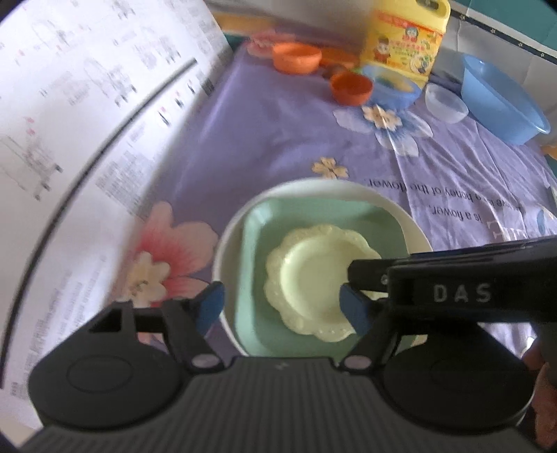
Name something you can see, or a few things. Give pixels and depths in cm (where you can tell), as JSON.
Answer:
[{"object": "large blue basin", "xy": [501, 98]}, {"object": "yellow bottle", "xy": [404, 45], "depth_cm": 36.0}, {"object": "green square plate", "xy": [265, 227], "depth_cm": 22.9}, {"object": "white round plate", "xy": [313, 185], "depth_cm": 24.3}, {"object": "pale yellow scalloped plate", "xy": [313, 282], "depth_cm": 20.2}]

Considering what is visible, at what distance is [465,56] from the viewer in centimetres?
40.1

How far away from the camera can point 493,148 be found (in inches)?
14.28

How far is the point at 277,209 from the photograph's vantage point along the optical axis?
0.235 m

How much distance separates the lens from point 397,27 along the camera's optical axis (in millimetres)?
333

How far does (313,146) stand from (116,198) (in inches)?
9.34

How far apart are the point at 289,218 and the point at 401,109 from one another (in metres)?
0.316

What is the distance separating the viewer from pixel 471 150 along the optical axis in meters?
0.343

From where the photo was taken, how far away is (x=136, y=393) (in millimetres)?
43

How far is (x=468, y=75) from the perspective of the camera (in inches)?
15.05

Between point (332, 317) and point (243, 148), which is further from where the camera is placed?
point (243, 148)

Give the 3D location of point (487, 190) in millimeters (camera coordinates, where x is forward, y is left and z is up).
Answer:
(291, -306, 49)

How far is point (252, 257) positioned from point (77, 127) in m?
0.238

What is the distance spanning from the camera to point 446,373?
4.8 centimetres

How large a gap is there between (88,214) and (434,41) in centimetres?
60.8

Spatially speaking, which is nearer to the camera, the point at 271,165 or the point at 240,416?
the point at 240,416

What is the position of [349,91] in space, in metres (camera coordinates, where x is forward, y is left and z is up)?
(0.363, -0.109, 0.210)

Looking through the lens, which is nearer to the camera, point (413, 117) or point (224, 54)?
point (413, 117)
